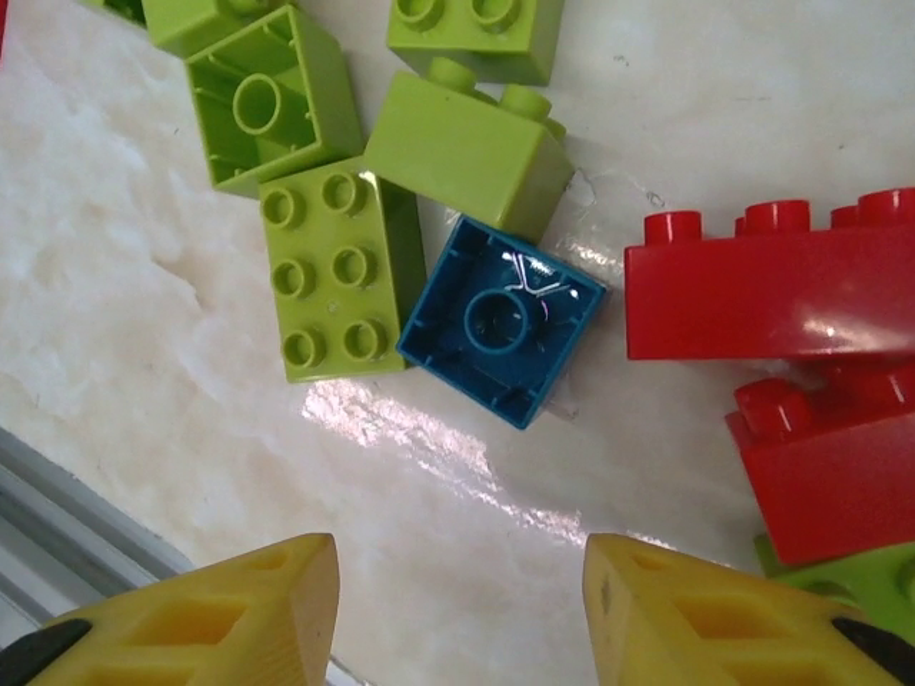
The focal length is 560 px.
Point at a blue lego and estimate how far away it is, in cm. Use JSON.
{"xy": [503, 313], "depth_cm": 12.4}
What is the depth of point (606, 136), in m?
0.121
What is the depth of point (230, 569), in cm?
7.6
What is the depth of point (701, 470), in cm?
12.0
